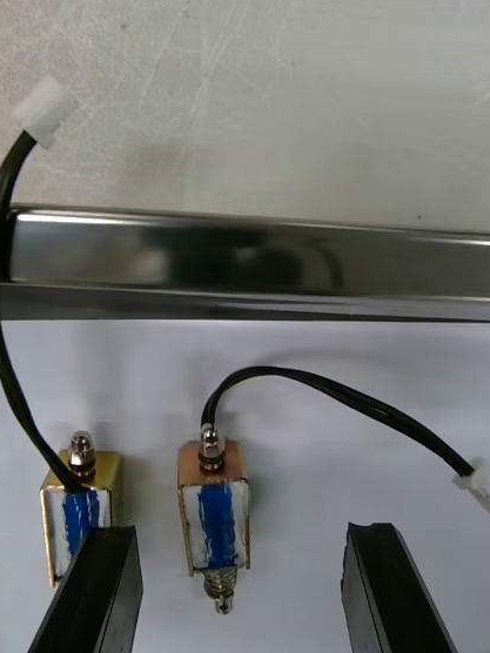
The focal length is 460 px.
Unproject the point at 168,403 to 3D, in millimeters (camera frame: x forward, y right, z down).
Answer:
(111, -18, 19)

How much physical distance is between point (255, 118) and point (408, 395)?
0.249 feet

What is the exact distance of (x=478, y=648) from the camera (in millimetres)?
152

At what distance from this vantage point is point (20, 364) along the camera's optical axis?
10.4 cm

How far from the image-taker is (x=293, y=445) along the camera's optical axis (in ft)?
0.391

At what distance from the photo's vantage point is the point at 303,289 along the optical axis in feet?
0.250

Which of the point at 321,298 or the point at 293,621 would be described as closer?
the point at 321,298

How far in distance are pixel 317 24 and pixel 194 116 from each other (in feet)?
0.101

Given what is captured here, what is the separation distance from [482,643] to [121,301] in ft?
0.528

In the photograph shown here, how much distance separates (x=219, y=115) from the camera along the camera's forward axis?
95 mm

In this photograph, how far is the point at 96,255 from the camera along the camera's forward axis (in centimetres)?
7.1

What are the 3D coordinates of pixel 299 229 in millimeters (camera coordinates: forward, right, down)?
(73, 9, -15)

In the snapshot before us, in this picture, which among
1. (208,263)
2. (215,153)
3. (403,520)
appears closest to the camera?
(208,263)

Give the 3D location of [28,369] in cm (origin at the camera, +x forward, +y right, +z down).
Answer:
(10.5, -4.9, 1.0)

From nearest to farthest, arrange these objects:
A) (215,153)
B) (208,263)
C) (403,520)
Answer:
(208,263) < (215,153) < (403,520)

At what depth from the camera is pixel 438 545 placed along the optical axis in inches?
5.35

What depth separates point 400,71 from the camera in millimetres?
95

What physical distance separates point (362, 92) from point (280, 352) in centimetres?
6.0

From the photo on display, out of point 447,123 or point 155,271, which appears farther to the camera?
point 447,123

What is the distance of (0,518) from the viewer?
0.118 metres

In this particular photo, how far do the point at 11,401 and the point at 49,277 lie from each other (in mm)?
25

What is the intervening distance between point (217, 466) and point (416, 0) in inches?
4.28

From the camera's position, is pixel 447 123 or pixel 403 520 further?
pixel 403 520
